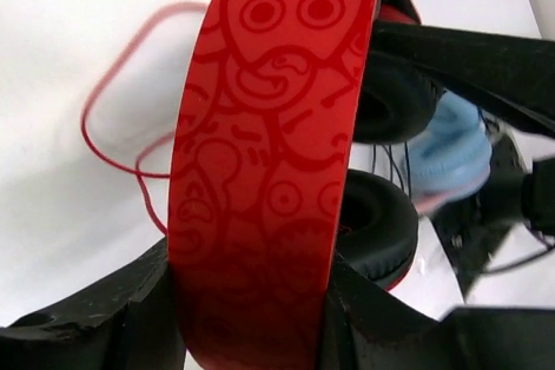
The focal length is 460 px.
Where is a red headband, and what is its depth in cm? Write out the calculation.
Location: (275, 77)
Endpoints: (176, 128), (348, 158)
Size in the image = √((348 - 176)² + (158 - 128)²) = 175 px
Physical size ≈ 3.8 cm
Depth = focal length × physical size / size in the image = 460 × 3.8 / 175 = 10.0 cm
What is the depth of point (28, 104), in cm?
29.3
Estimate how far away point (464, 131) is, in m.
0.458
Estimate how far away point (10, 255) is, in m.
0.285
